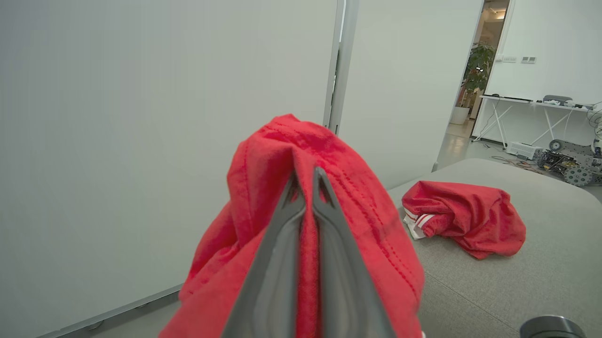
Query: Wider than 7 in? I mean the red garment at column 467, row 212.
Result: no
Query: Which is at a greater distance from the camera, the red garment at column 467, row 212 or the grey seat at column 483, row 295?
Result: the red garment
